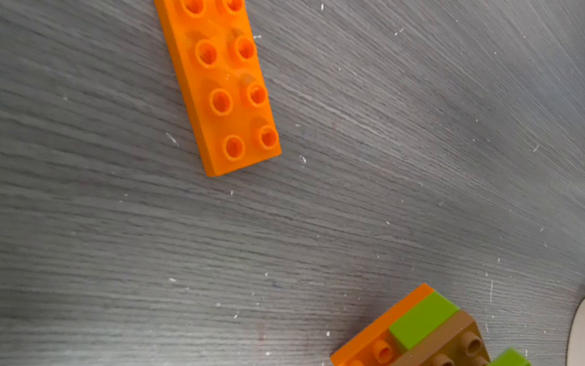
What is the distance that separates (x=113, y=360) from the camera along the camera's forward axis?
0.130 m

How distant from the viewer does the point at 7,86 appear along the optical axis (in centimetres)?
11.8

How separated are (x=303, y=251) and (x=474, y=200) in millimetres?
164

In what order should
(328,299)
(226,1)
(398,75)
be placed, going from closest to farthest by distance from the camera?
(226,1)
(328,299)
(398,75)

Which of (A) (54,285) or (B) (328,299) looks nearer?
(A) (54,285)

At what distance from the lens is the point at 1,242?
114 mm

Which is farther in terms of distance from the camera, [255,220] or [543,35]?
[543,35]

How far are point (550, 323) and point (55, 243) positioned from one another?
1.440 feet

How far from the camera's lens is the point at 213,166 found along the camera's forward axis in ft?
0.476

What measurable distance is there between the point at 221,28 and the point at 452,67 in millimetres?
179

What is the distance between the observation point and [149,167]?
0.459ft

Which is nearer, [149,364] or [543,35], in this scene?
[149,364]

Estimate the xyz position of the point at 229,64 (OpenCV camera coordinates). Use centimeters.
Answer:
(-2.3, -4.1, 15.0)

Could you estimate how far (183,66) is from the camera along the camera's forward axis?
5.52 inches

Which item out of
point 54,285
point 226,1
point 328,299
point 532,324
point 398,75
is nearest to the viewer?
point 54,285

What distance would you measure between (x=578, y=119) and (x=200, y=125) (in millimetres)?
454

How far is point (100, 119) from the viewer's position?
132 mm

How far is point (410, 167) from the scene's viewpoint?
232 millimetres

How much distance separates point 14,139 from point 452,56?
0.820 feet

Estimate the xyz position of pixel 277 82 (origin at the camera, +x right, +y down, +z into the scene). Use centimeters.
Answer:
(-0.6, -4.1, 17.5)

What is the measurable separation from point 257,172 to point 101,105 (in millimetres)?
63

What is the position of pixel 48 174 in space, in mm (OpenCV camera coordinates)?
(-75, -2, 122)

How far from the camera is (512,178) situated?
31.7 centimetres
